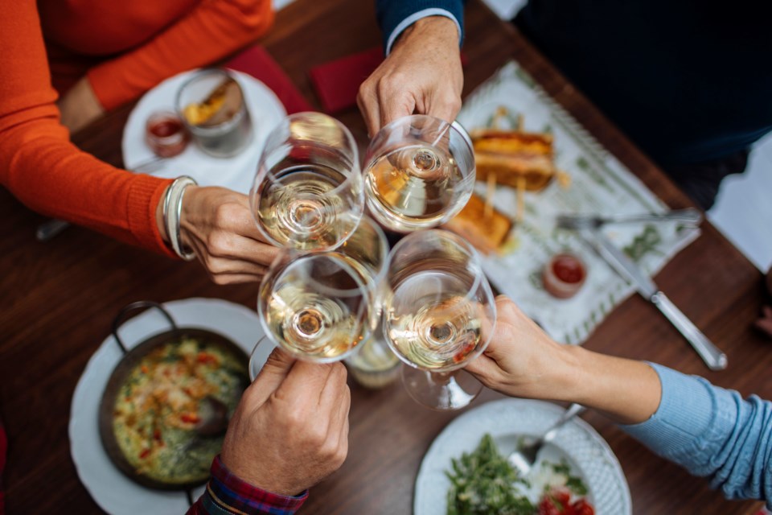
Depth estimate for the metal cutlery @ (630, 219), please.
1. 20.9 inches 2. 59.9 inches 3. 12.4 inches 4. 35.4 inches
4
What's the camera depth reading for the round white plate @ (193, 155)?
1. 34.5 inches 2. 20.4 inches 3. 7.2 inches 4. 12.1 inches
1
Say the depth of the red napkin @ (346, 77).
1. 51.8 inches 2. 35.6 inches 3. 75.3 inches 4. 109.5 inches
2
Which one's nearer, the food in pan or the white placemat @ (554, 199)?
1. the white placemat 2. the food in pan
2
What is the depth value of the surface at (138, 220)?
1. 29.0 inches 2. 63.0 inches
1
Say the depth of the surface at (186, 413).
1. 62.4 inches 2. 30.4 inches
2
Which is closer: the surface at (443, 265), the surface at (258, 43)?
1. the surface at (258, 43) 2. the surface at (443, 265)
2
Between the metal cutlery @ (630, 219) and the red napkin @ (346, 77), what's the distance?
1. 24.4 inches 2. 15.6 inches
2
